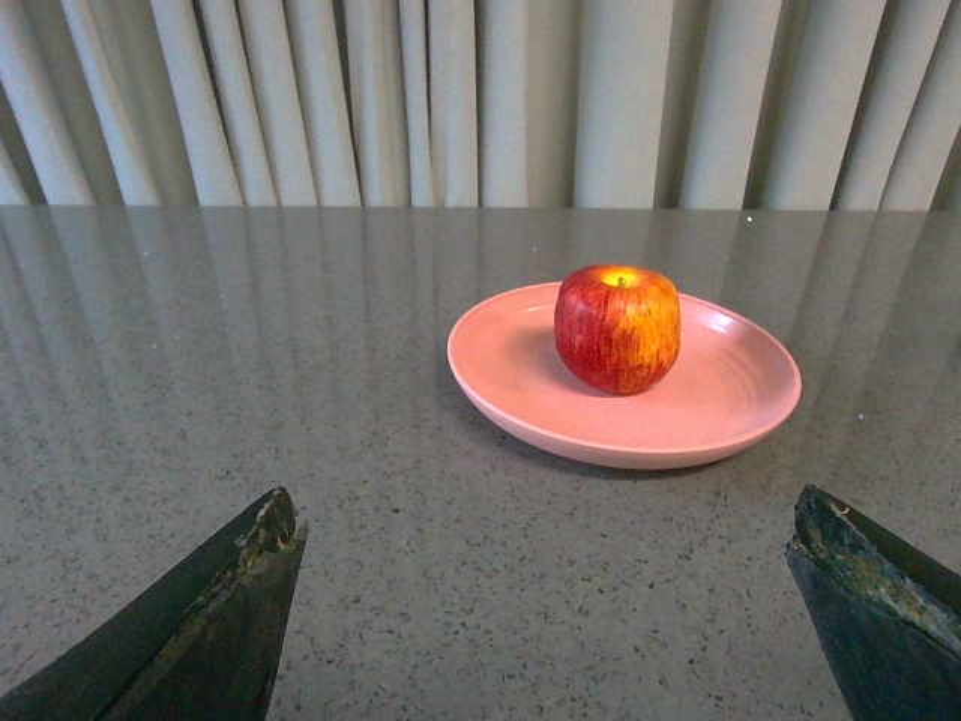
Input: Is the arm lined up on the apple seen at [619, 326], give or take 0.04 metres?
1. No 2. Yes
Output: 1
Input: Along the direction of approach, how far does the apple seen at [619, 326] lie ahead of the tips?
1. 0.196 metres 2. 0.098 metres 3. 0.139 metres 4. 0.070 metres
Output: 1
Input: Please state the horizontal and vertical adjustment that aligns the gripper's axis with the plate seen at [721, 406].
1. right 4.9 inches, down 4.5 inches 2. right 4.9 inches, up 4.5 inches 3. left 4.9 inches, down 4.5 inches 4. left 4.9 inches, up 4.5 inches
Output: 1
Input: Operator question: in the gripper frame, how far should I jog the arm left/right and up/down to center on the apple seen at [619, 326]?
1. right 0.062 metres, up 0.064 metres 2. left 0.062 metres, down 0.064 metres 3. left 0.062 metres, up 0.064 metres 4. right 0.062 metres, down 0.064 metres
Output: 4
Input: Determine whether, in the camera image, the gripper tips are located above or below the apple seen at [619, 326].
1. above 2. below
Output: 2
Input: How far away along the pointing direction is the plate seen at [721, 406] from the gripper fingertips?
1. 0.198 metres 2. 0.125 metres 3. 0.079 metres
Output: 1
